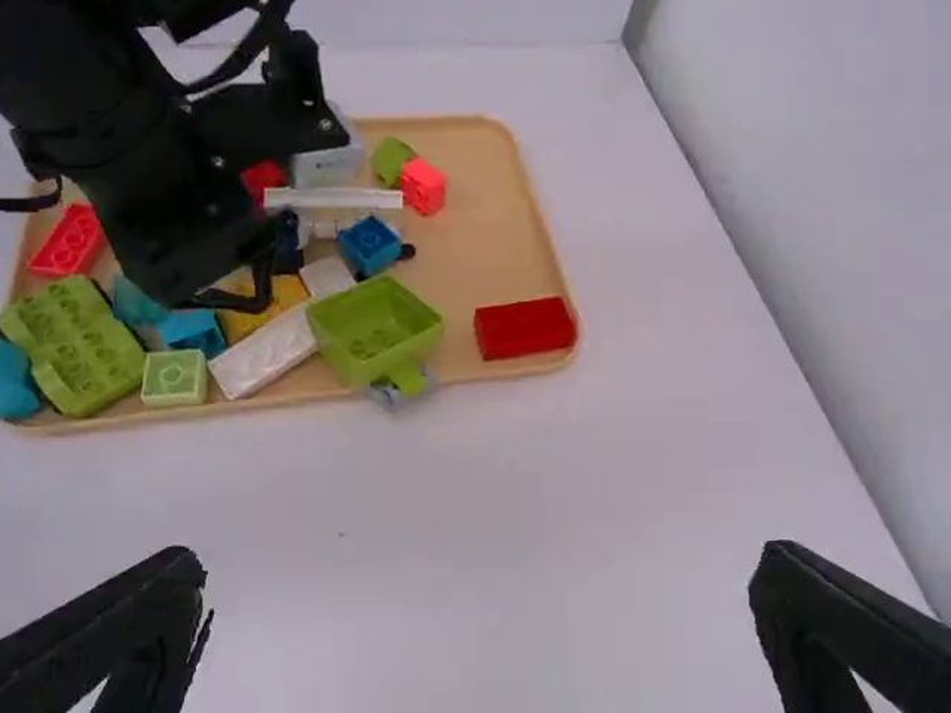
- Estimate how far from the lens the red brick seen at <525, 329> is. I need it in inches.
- The red brick seen at <525, 329> appears at a camera distance of 15.7 in.
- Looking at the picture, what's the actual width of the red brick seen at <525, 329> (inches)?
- The width of the red brick seen at <525, 329> is 1.4 in.
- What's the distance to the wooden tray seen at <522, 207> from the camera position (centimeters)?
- Looking through the camera, the wooden tray seen at <522, 207> is about 48.8 cm away.
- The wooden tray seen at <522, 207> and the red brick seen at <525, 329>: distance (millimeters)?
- The segment joining the wooden tray seen at <522, 207> and the red brick seen at <525, 329> has a length of 140 mm.
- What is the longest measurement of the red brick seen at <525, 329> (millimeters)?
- From one end to the other, the red brick seen at <525, 329> is roughly 70 mm.
